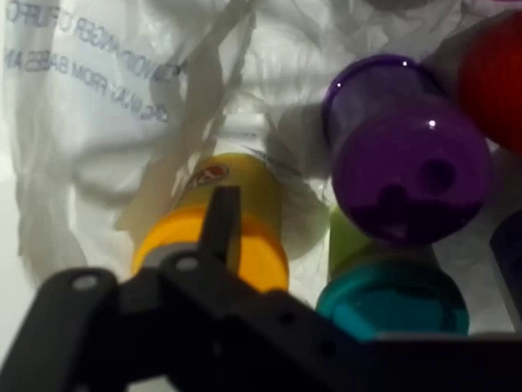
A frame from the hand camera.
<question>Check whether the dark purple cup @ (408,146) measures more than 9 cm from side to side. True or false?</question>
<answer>false</answer>
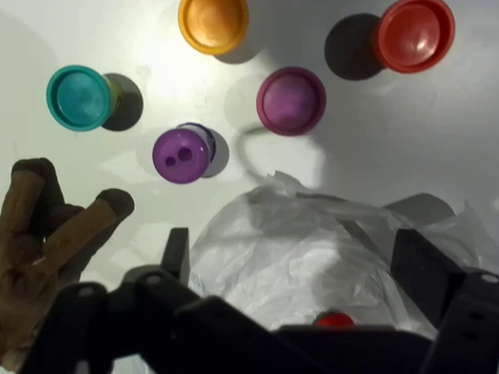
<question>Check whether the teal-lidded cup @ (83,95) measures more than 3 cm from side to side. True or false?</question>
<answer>true</answer>
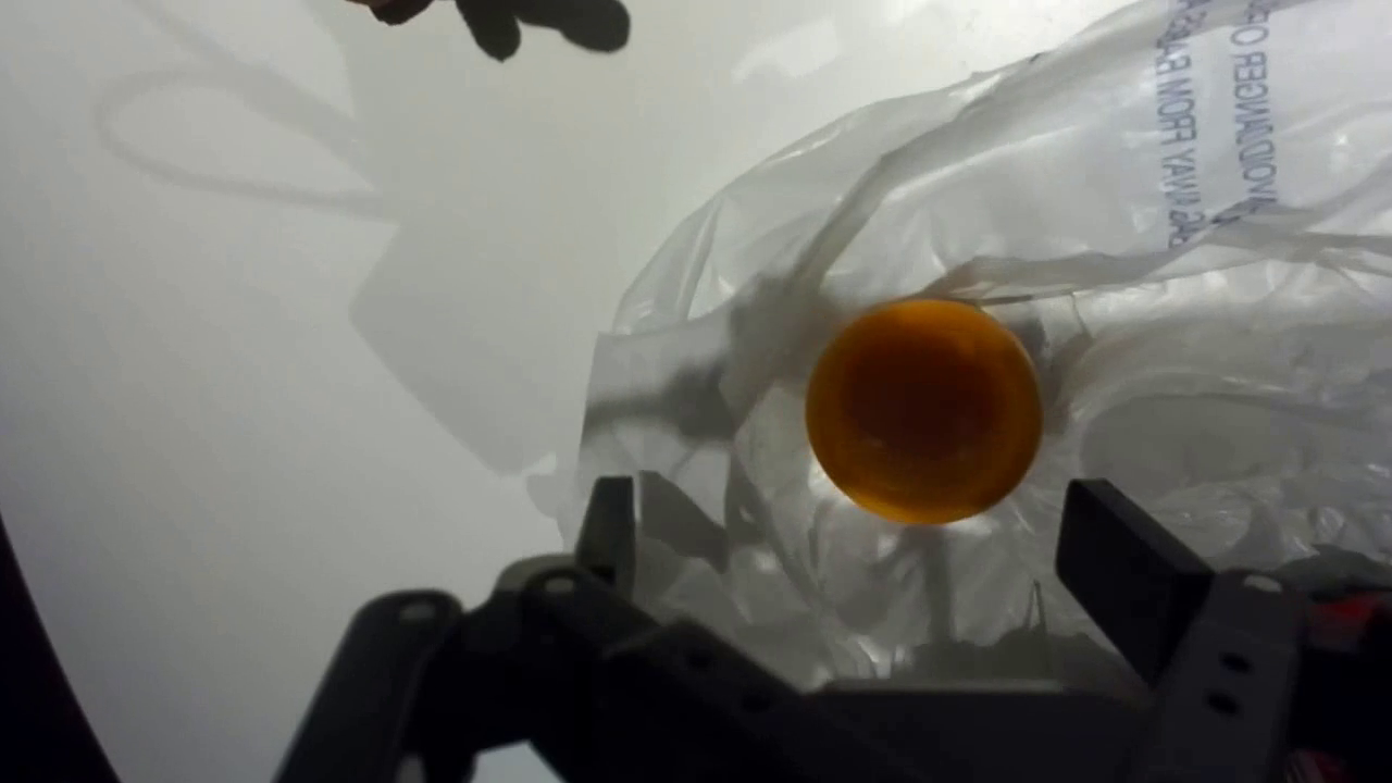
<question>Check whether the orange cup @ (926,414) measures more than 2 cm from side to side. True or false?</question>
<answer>true</answer>
